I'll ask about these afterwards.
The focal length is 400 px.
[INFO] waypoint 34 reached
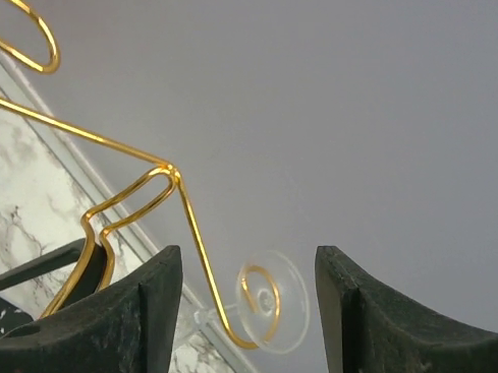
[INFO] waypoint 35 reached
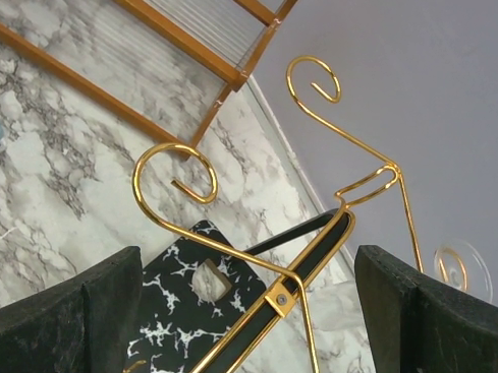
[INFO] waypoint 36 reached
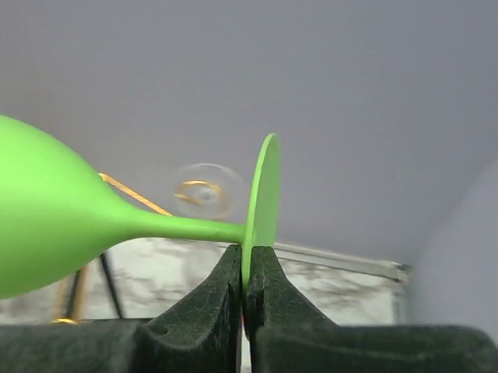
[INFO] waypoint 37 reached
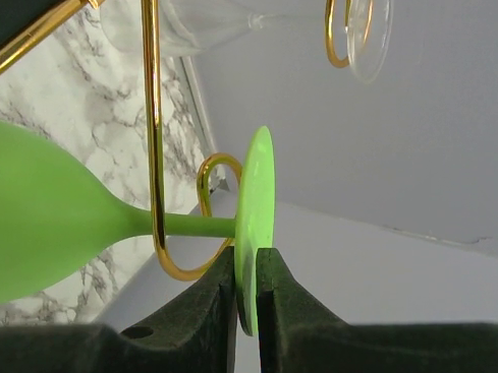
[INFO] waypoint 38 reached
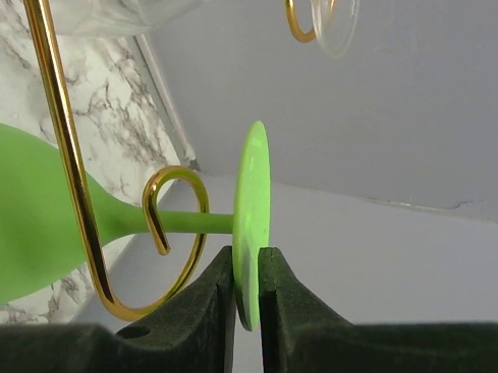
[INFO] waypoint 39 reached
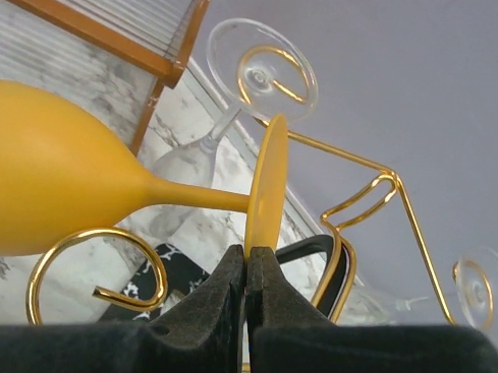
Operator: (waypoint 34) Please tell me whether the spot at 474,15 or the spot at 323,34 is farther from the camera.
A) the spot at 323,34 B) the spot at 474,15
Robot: A
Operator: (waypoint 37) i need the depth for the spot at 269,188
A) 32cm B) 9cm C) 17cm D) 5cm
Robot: C
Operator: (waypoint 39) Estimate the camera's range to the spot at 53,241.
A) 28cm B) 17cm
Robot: B
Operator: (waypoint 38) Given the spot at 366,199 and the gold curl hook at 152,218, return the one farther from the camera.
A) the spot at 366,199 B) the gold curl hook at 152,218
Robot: A
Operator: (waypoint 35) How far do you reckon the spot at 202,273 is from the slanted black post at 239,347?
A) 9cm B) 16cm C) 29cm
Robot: C
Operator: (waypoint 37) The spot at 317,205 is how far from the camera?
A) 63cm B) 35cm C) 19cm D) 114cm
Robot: A
